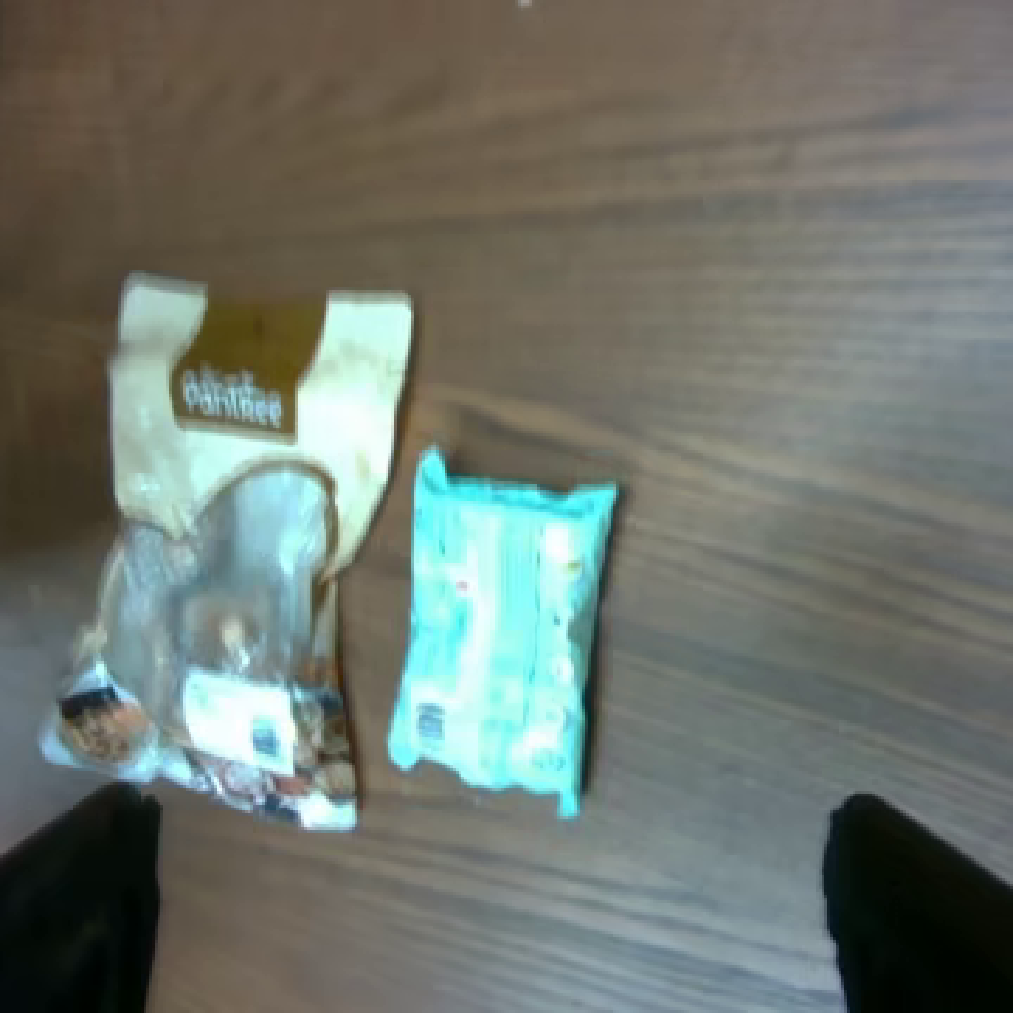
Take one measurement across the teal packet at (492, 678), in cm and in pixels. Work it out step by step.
True size ≈ 11.7 cm
Edges: (479, 787), (517, 485)
Apparent size = √((517 − 479)² + (787 − 485)²) = 304 px
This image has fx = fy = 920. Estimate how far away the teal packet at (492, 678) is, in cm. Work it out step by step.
Distance from the camera = focal length × true size / apparent size = 920 × 11.7 / 304 = 35.4 cm
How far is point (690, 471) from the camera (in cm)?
32.9
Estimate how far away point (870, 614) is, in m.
0.305
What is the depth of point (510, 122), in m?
0.355
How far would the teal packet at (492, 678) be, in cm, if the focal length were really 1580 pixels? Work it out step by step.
Distance from the camera = focal length × true size / apparent size = 1580 × 11.7 / 304 = 60.8 cm
